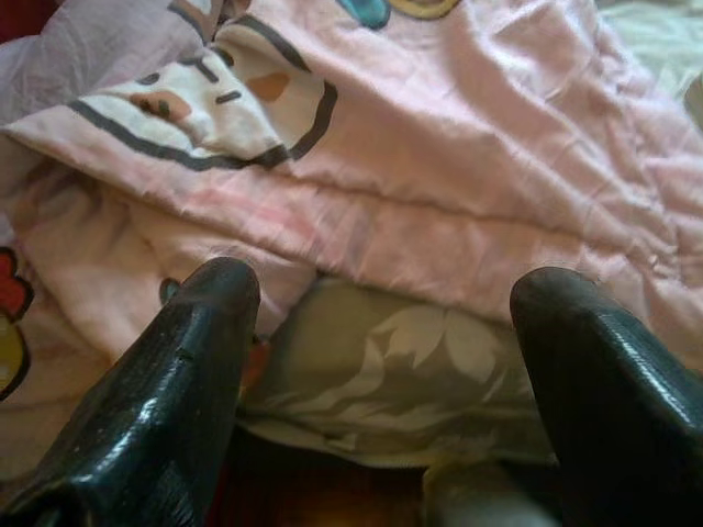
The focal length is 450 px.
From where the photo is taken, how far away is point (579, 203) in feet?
0.80

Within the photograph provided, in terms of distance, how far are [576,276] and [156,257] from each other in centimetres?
20.7

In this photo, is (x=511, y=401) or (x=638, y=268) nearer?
(x=638, y=268)

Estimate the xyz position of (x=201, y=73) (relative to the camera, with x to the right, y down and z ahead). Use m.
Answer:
(-0.093, -0.118, 0.277)

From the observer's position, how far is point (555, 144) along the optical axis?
26.9cm

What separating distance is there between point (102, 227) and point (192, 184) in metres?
0.05

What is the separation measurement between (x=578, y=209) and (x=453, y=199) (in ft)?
0.22

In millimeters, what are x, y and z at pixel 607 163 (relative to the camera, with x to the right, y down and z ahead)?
(156, -59, 265)

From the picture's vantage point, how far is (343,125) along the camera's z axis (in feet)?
0.90

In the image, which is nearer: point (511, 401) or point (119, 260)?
point (119, 260)

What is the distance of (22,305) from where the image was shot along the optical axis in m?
0.24

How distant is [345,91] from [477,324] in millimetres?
162

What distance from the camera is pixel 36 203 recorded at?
0.24 meters

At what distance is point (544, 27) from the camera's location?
0.31m

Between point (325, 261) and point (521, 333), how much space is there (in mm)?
165

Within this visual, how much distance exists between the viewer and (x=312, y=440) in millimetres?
376

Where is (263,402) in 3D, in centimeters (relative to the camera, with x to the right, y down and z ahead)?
(-6.0, 9.7, 30.4)

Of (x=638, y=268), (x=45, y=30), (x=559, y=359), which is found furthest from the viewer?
(x=45, y=30)

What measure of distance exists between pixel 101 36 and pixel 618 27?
407mm

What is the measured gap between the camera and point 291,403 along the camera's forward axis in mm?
304

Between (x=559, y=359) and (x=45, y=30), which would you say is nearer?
(x=559, y=359)

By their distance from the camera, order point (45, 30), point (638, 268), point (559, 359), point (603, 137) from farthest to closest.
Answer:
point (45, 30) → point (603, 137) → point (638, 268) → point (559, 359)

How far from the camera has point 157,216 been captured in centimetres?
23.6
